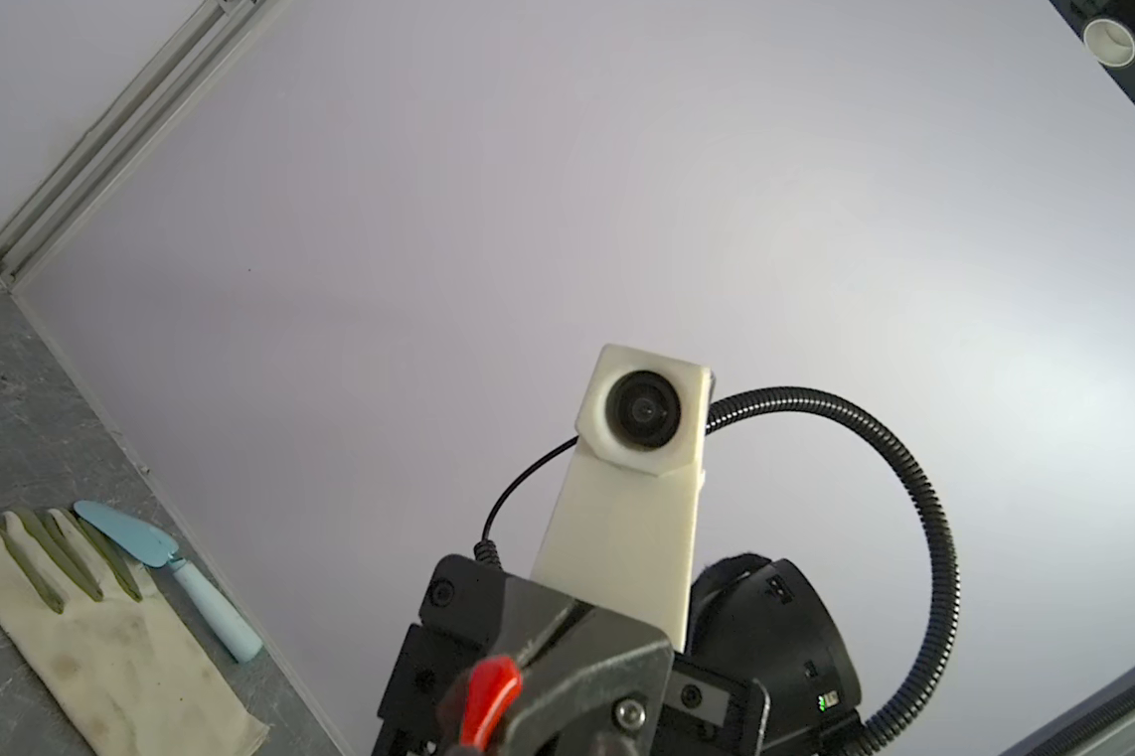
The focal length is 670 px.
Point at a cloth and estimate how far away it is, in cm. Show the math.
Position in the image: (129, 673)
Endpoints: (52, 691), (168, 603)
Apparent size = √((168 − 52)² + (691 − 603)²) = 146 px
True size ≈ 11.2 cm
Depth = focal length × true size ÷ apparent size = 670 × 11.2 ÷ 146 = 51.4 cm
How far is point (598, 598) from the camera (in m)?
0.168
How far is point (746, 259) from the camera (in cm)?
64.2
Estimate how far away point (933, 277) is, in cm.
62.2
